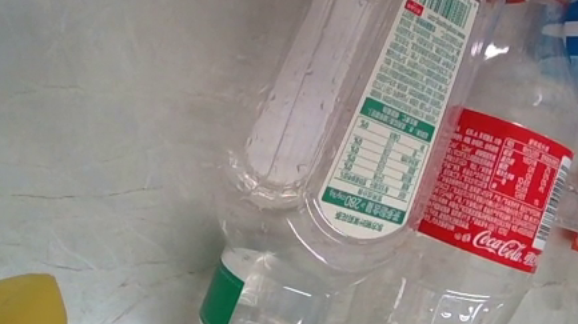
Q: If a cursor moved straight across the picture from right to left, would it pass the green-labelled bottle near <362, 107> before the red Coca-Cola bottle near <489, 195>?
A: no
Q: If a divider were set up midway between the red Coca-Cola bottle near <489, 195> and the green-labelled bottle near <362, 107>, which compartment would the red Coca-Cola bottle near <489, 195> end up in, from the camera's view: right or left?
A: right
Q: If the picture were mirrored top-to-bottom, would the red Coca-Cola bottle near <489, 195> then sit nearer the top edge than the green-labelled bottle near <362, 107>?
A: yes
Q: Were the photo printed and hung upside down on a wall, which of the red Coca-Cola bottle near <489, 195> or the green-labelled bottle near <362, 107> would be seen nearer the ceiling?
A: the red Coca-Cola bottle
